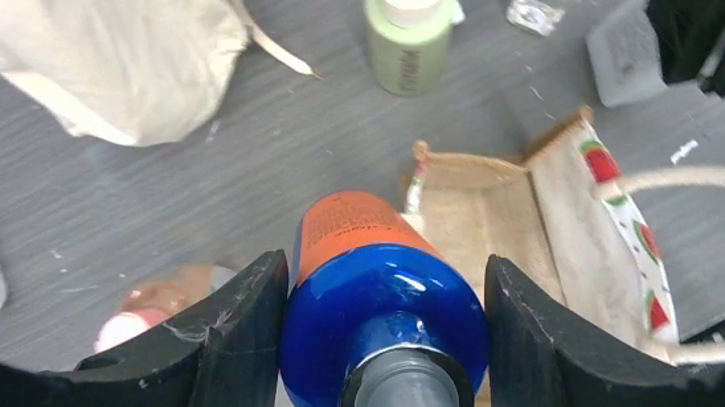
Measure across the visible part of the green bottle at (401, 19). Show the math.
True size ~ 6.1 cm
Edge pixels: (368, 19), (451, 19)
Size in the image = 451 - 368 = 83 px
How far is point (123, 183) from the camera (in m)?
0.49
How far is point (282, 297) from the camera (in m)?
0.13
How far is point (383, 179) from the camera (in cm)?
48.9
